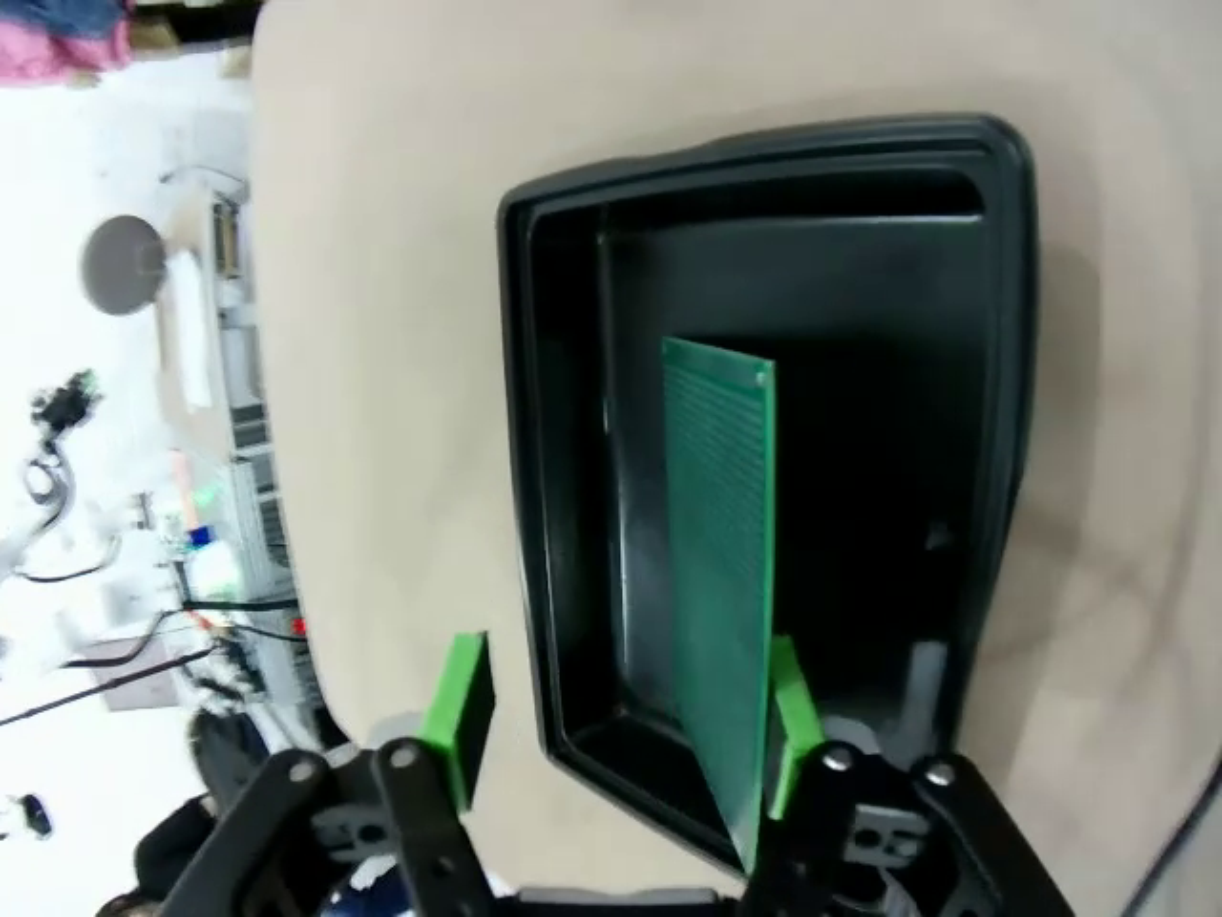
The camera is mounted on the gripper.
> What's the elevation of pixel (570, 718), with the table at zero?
approx. 2.3 centimeters
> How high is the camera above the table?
approx. 14.7 centimeters
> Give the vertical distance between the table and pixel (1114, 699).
approx. 0.0 centimeters
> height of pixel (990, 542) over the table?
approx. 2.8 centimeters
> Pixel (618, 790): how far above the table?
approx. 2.9 centimeters
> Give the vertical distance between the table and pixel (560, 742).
approx. 2.7 centimeters
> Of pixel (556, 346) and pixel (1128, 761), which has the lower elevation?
pixel (1128, 761)
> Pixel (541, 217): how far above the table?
approx. 2.7 centimeters
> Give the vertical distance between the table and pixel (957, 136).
approx. 3.0 centimeters
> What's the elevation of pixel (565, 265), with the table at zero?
approx. 1.5 centimeters
